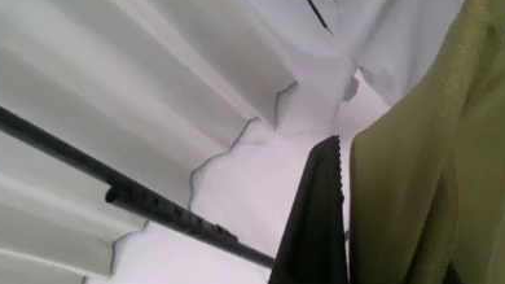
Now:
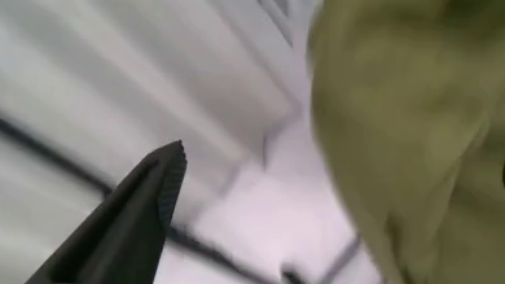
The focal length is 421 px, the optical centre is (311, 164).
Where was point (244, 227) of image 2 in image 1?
[249, 187]
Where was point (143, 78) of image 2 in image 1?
[153, 29]
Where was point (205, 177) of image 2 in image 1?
[211, 131]
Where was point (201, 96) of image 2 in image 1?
[214, 51]
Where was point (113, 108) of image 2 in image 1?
[121, 59]
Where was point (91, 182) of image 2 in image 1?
[94, 170]
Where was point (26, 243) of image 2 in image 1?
[31, 189]
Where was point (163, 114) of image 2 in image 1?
[173, 67]
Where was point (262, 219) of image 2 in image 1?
[268, 181]
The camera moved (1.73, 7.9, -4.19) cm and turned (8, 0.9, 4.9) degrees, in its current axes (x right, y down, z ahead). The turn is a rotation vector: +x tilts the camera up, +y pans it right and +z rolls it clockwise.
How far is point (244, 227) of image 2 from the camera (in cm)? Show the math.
In image 1: (249, 187)
Lens distortion: small
Without the rotation = (249, 187) rotated by (-8, -0.9, -4.9) degrees = (246, 253)
Parallax in y = 253 - 227 = 26 px
Pixels from centre = 253 - 164 = 89 px
Depth = (focal length * move down - pixels from centre * move ahead) / parallax = (421 * 7.9 - 89 * (-4.19)) / 26 = (3325.9 - (-372.91)) / 26 = 3698.81 / 26 = 142.3 cm
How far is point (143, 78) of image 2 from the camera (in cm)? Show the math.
In image 1: (153, 29)
Lens distortion: small
Without the rotation = (153, 29) rotated by (-8, -0.9, -4.9) degrees = (142, 104)
Parallax in y = 104 - 78 = 26 px
Pixels from centre = 104 - 164 = -60 px
Depth = (focal length * move down - pixels from centre * move ahead) / parallax = (421 * 7.9 - (-60) * (-4.19)) / 26 = (3325.9 - 251.4) / 26 = 3074.5 / 26 = 118.2 cm
